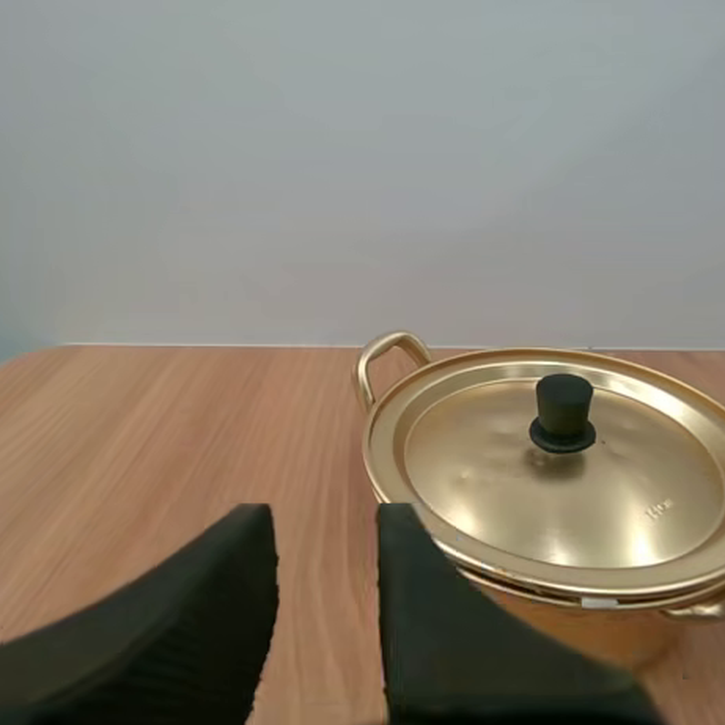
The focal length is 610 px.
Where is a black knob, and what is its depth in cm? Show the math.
Location: (565, 412)
Opposite edges: (562, 373), (562, 453)
Size in the image = 453 - 373 = 80 px
Physical size ≈ 3.3 cm
Distance = focal length * physical size / size in the image = 610 * 3.3 / 80 = 25.2 cm
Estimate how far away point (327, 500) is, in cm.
34.0
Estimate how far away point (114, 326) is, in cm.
51.3
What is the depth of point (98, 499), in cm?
34.4
